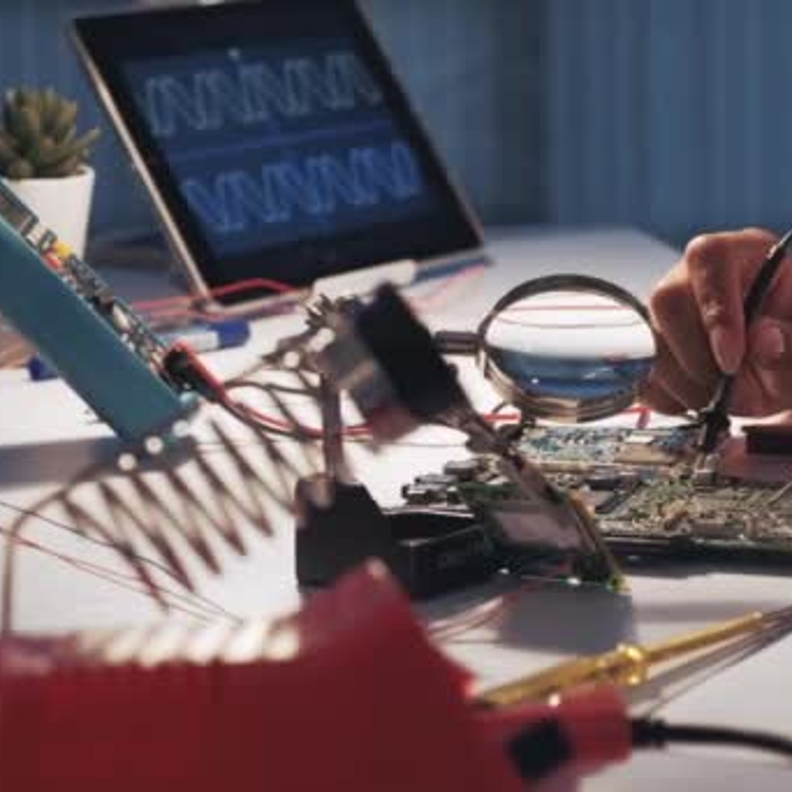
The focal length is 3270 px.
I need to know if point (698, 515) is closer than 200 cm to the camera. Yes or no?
Yes.
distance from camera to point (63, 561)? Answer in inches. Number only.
45.1
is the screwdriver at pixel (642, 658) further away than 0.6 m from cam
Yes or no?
Yes.
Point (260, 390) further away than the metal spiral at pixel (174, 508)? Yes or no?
Yes.
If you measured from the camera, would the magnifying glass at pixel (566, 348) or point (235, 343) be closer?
magnifying glass at pixel (566, 348)
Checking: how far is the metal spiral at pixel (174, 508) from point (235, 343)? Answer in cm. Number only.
37.0
